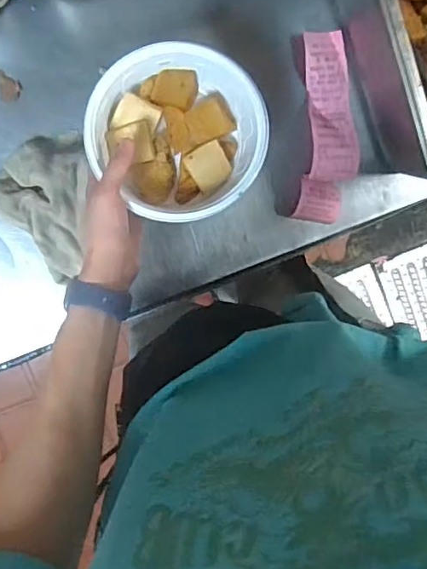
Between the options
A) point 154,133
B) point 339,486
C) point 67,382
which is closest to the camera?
point 339,486

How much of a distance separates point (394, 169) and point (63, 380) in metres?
0.47

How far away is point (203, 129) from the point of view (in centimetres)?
51.1

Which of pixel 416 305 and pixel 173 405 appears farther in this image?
pixel 416 305

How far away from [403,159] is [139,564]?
536 mm

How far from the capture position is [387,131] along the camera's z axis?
2.118 ft

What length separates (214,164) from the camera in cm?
51.8

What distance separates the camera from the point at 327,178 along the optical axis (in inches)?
24.92

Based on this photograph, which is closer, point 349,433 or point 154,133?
point 349,433

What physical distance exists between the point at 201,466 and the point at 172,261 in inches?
12.61

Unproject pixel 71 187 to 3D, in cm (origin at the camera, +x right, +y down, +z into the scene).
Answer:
(-16.0, -11.0, 56.1)

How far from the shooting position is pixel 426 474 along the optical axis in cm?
27.4

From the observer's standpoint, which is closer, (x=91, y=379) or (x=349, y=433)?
(x=349, y=433)

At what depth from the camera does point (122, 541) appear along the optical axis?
1.039 ft

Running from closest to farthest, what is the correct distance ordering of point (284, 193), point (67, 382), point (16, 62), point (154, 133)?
point (67, 382) < point (154, 133) < point (16, 62) < point (284, 193)

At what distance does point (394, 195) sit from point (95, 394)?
437 mm

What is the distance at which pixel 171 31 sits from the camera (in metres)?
0.62

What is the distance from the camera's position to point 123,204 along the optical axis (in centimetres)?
46.5

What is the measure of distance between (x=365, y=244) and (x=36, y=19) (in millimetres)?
1168

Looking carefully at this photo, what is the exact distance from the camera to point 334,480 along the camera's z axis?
29.8cm

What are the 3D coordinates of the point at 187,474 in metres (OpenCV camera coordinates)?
(-0.020, 0.125, 0.363)

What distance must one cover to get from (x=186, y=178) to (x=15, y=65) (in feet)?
0.85

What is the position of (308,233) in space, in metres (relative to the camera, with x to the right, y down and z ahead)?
(0.115, -0.065, 0.662)
